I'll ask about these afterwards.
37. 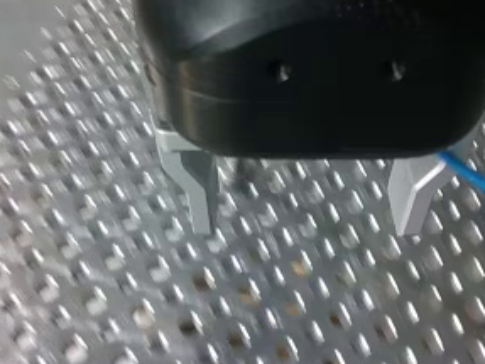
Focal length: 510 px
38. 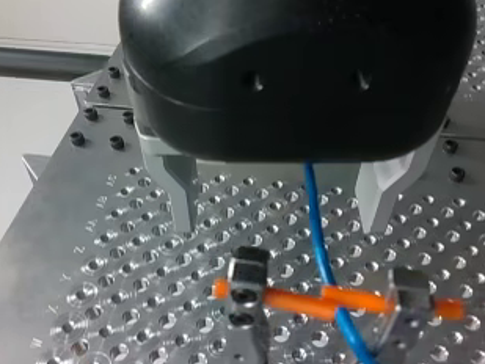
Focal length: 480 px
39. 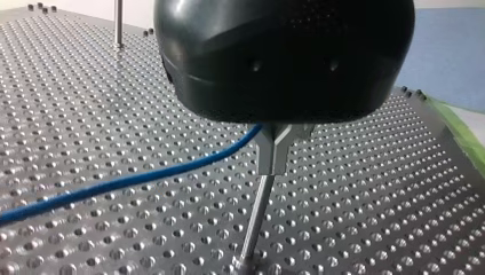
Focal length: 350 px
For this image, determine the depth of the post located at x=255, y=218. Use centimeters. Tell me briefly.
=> 21.1 centimeters or so.
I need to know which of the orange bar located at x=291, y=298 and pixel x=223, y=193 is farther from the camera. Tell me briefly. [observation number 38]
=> Probably pixel x=223, y=193.
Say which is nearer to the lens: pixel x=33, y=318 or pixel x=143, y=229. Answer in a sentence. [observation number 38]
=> The closer one is pixel x=33, y=318.
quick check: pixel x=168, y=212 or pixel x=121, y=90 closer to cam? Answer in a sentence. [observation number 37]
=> Pixel x=168, y=212 is closest.
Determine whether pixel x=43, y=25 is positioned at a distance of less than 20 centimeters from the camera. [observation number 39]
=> no
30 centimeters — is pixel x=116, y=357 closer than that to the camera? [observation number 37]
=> yes
